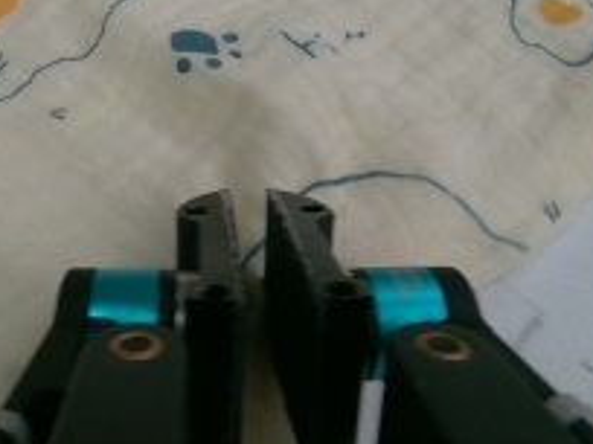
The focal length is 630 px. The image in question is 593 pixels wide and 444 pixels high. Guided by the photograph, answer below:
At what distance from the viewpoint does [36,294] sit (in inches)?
3.55

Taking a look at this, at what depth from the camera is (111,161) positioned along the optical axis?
0.343 feet

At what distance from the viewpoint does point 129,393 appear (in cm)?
5.9

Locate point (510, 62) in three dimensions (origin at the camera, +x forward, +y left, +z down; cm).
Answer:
(15.5, -4.8, -3.6)

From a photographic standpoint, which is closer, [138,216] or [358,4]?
[138,216]

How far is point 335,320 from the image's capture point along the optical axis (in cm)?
7.5

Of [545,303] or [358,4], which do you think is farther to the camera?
[358,4]

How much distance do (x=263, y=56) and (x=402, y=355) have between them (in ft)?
0.284

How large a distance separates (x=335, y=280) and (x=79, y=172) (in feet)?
0.162

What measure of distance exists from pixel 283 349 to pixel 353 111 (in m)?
0.066

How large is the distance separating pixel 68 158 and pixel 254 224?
1.33 inches

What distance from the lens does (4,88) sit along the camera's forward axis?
0.377 feet

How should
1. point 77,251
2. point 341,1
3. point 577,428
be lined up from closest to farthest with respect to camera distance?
point 577,428 < point 77,251 < point 341,1

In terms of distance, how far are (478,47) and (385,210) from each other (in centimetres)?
5.4

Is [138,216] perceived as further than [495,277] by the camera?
No

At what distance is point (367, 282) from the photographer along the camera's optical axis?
0.275ft

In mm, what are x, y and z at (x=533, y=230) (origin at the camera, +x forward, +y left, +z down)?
(134, -46, 2)

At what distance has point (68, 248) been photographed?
9.4 centimetres

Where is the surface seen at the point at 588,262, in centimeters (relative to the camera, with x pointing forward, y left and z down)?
(13.3, -5.5, 0.8)

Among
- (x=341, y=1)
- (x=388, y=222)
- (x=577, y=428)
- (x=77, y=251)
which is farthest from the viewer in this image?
(x=341, y=1)

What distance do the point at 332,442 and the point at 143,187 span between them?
1.98 inches

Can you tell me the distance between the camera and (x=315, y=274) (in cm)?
7.9

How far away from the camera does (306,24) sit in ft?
0.481
